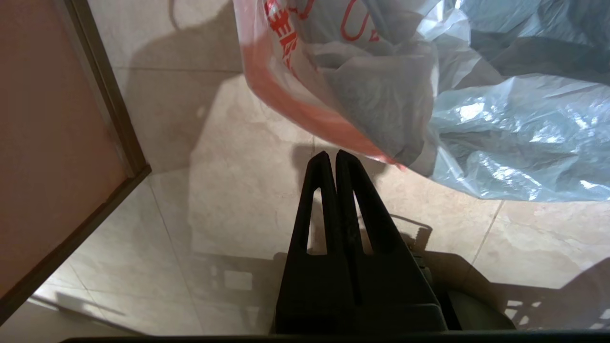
(1) nearer the camera? pixel 591,288 or the dark skirting near 110,109
Tell me briefly.
Solution: The dark skirting near 110,109 sits closer.
(2) Tell me the distance from the viewpoint to pixel 256,237. Tell me briefly.
Solution: I'd estimate 62.4 centimeters.
(3) What is the direct line distance between the dark skirting near 110,109 and pixel 584,301? Tell me briefly.
Solution: About 90.4 centimeters.
(4) How far away from the viewer does pixel 584,301 sit? Tell me briefly.
Solution: The camera is 57.4 centimeters from pixel 584,301.
(5) Pixel 53,146 further away than pixel 541,121?
Solution: yep
